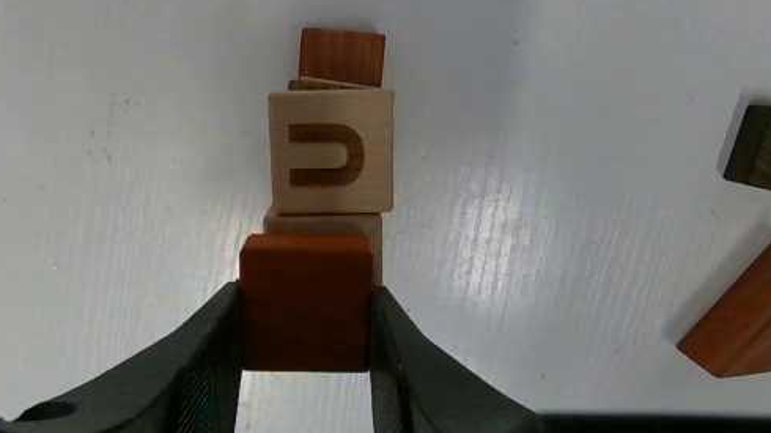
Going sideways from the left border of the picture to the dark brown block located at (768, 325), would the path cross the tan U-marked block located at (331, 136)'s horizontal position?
Yes.
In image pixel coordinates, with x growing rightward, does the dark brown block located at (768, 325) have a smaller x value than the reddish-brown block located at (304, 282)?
No.
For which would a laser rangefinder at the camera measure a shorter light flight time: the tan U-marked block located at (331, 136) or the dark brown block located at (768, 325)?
The tan U-marked block.
